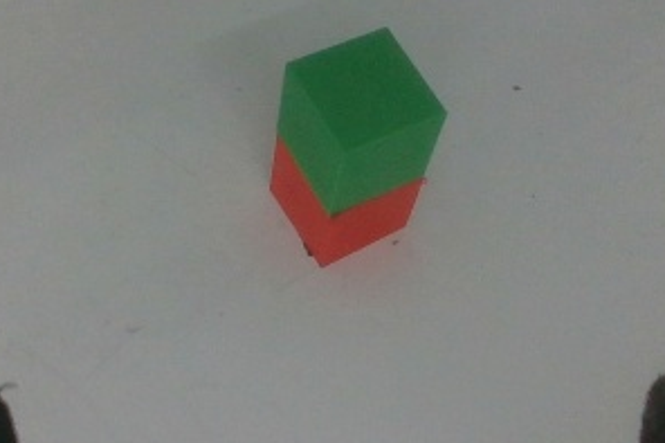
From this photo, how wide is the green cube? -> Close to 2.7 inches.
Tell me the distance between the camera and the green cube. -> Around 16.1 inches.
